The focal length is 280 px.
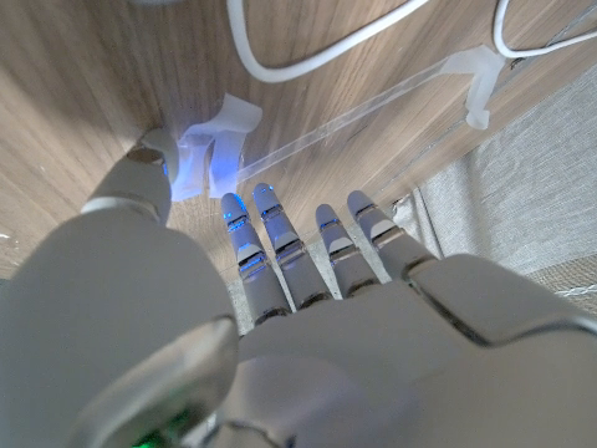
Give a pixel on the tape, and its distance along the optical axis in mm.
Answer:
(217,131), 146 mm

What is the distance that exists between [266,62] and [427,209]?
768 millimetres

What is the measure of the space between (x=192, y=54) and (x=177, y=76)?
11mm

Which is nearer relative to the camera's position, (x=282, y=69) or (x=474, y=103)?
(x=282, y=69)

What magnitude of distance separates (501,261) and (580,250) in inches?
5.37

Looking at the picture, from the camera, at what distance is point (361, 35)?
0.134m

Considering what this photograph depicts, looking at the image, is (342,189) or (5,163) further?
(342,189)

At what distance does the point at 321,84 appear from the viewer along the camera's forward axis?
0.513 ft

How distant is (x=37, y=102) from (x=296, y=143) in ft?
0.477

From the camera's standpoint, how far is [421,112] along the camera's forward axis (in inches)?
10.72

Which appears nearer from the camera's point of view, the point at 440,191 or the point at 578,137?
the point at 578,137

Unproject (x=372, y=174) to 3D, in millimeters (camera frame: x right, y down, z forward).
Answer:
(107, -65, 412)

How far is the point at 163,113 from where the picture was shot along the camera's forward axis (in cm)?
12.0

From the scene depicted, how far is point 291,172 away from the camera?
253 mm

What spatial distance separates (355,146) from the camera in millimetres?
268

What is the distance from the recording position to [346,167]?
31.9 cm

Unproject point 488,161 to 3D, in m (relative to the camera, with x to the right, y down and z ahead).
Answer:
(0.398, -0.121, 0.612)

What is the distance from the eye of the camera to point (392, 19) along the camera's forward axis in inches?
5.24

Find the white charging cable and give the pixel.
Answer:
(301,69)
